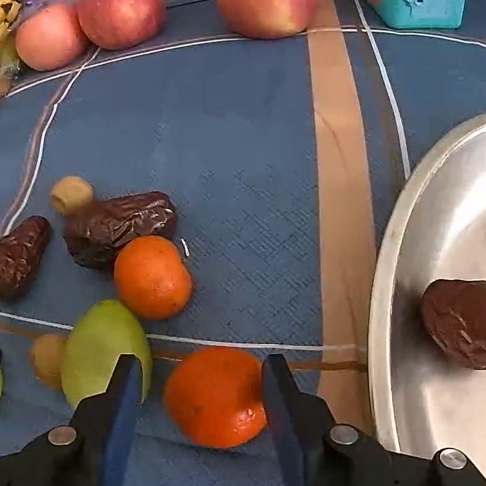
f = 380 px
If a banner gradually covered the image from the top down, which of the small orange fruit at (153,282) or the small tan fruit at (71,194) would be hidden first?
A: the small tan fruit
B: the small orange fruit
A: the small tan fruit

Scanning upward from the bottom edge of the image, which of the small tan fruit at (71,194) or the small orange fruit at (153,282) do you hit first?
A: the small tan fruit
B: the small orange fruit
B: the small orange fruit

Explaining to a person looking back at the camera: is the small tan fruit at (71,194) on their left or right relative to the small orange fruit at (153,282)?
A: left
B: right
B: right

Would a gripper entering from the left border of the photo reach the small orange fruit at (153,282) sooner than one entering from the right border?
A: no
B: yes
B: yes

